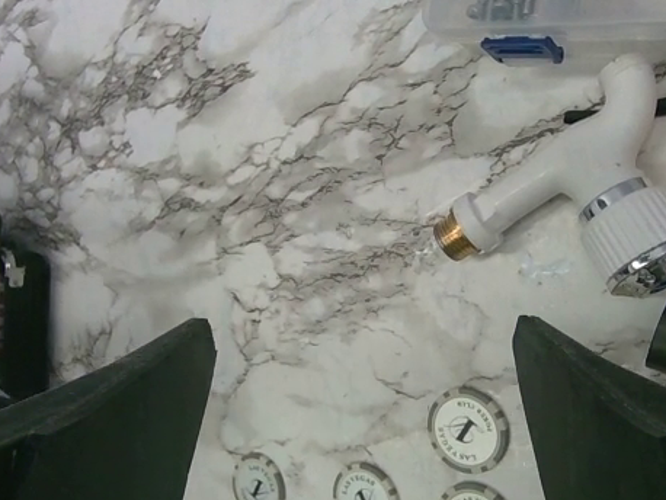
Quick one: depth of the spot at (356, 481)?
It's 30.0 centimetres away.

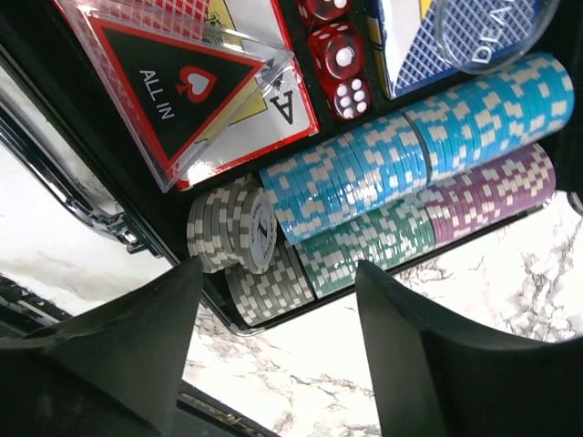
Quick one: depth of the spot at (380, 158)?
It's 14.9 centimetres away.

